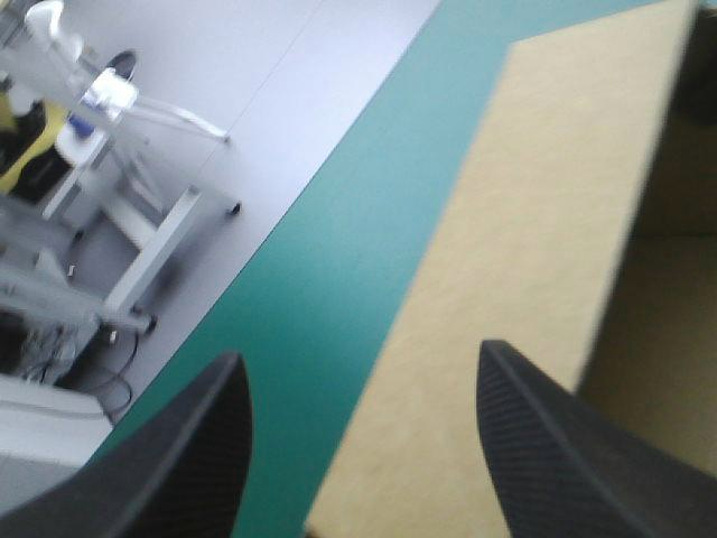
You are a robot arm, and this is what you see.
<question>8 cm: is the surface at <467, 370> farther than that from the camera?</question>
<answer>yep</answer>
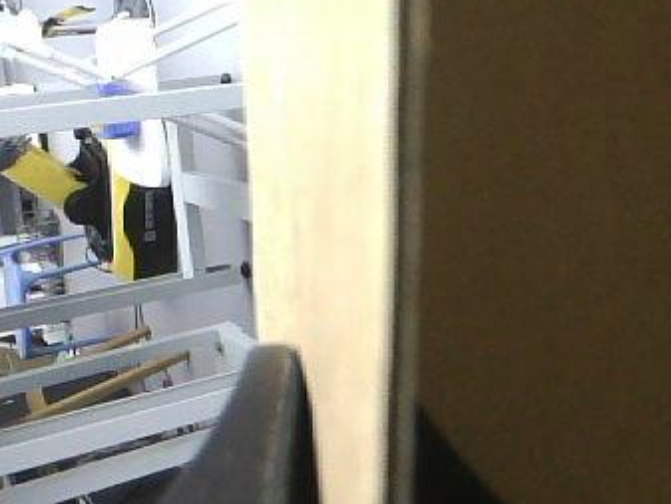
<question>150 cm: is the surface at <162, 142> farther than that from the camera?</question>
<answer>yep</answer>
